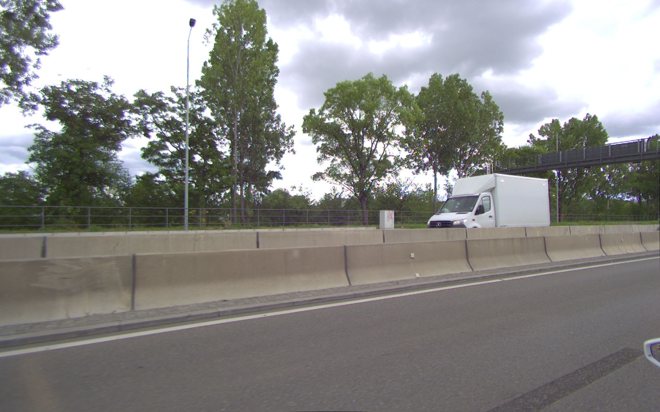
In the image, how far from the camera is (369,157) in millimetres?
34192

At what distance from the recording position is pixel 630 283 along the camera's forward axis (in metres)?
7.08

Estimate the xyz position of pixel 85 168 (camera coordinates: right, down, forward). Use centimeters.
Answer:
(-1585, -247, 2170)

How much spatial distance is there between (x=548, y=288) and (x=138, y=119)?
27.0m

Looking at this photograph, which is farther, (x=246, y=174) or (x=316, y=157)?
(x=316, y=157)

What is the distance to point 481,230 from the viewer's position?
37.8ft

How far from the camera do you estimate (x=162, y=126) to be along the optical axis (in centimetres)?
2503

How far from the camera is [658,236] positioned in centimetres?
1489

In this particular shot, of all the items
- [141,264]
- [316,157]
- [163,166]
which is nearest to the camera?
[141,264]

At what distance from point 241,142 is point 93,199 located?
11.1 m

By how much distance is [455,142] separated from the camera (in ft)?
125

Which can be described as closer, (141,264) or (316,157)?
(141,264)

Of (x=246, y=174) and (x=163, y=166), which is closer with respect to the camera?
(x=246, y=174)

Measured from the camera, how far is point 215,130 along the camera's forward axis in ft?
83.5

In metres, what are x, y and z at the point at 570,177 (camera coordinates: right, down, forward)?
(40.55, -5.06, 57.66)

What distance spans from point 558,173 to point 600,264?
58.2 meters

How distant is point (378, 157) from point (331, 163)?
23.7ft

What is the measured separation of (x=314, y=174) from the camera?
127ft

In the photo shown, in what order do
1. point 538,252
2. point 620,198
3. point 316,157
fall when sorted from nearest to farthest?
point 538,252, point 316,157, point 620,198

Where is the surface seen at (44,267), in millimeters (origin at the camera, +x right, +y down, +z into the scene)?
(-3596, 714, 4222)

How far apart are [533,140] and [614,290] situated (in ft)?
203

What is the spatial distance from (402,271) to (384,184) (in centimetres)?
3454

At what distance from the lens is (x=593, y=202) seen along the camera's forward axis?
70123 millimetres
